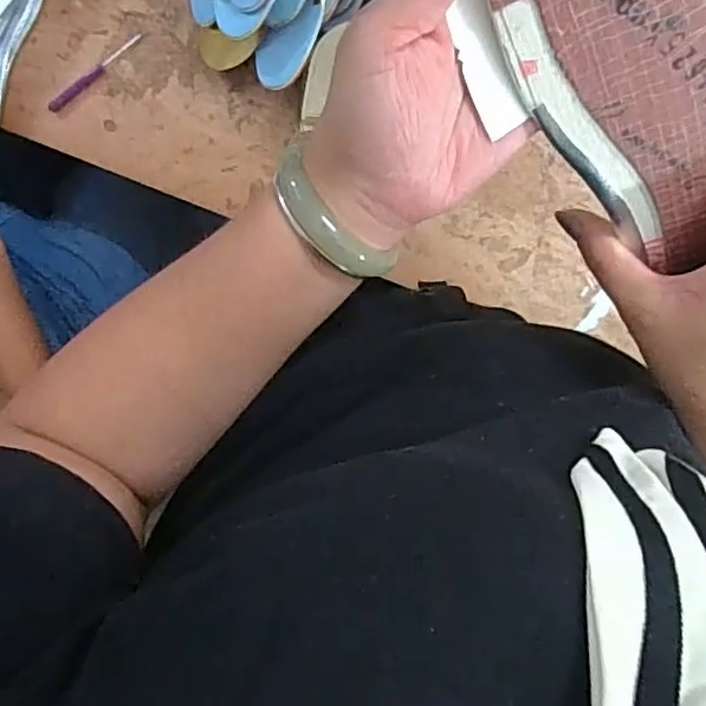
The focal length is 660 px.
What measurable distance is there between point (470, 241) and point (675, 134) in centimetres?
40.1

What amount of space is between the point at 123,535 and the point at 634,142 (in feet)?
0.86

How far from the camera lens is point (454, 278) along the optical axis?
660mm

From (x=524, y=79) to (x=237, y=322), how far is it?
156 millimetres

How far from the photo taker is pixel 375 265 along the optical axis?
0.971ft

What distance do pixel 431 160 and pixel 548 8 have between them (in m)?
0.07

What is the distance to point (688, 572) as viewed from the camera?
193mm

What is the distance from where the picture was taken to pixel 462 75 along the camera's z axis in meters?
0.24

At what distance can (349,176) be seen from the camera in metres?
0.25

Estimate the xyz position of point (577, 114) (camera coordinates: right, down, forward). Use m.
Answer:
(0.086, -0.095, 0.251)

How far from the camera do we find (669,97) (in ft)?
0.81

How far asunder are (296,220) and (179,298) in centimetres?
6.9

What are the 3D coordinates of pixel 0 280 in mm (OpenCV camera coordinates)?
(-376, -84, 676)

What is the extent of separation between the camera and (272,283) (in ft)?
0.94

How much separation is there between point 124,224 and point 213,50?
317mm

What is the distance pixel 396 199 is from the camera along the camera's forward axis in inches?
10.27

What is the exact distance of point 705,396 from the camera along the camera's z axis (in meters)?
0.31

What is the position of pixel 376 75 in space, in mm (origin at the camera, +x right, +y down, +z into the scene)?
(7, -100, 224)
